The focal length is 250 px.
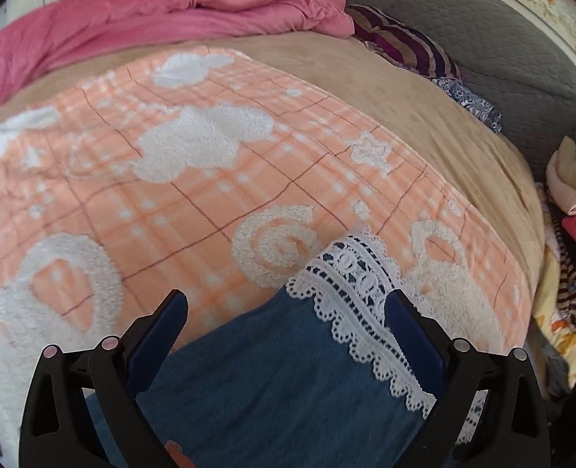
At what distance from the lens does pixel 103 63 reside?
27.9 cm

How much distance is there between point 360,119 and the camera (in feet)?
0.945

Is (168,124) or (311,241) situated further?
(168,124)

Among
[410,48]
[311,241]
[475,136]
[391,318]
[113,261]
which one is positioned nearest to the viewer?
[391,318]

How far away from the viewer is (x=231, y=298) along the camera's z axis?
0.144m

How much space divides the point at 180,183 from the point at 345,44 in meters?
0.742

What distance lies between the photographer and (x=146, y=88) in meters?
0.236

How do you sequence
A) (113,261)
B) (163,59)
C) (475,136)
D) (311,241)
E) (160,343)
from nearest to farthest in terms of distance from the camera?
(160,343)
(113,261)
(311,241)
(163,59)
(475,136)

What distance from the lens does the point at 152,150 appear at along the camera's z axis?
18.8 centimetres

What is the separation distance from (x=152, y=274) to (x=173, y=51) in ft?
1.257

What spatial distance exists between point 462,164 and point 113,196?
45.9 cm

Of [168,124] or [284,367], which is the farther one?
[168,124]

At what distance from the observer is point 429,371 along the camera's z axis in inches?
2.45

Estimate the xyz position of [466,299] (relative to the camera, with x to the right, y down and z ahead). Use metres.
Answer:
(0.164, 0.062, 0.176)

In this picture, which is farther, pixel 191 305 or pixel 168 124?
pixel 168 124

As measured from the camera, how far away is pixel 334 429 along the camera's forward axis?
102 millimetres

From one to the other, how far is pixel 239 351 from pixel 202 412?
4.0cm

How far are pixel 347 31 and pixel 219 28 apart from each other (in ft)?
1.677

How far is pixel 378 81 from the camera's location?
424mm

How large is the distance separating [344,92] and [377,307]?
0.337 meters

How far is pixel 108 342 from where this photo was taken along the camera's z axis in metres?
0.060

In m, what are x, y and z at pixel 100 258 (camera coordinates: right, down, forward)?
(-0.128, 0.018, 0.131)

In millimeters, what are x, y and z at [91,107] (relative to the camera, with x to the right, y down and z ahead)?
(-241, -153, 197)
